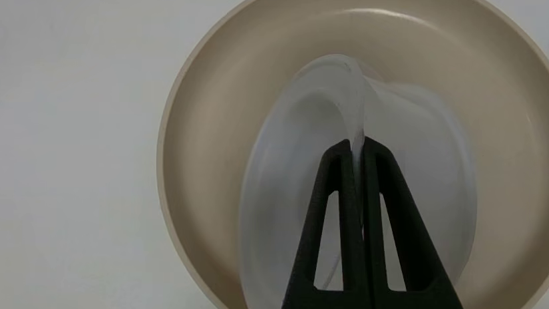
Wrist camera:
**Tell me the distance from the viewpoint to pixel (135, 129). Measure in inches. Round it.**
Approximately 11 inches

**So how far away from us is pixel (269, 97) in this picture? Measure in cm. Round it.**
Approximately 27 centimeters

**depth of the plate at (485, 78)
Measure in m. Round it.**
Approximately 0.26 meters

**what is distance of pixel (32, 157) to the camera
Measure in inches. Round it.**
Approximately 10 inches

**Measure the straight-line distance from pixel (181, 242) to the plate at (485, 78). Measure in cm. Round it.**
Approximately 20 centimeters

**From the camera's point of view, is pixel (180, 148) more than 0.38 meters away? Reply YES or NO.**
NO

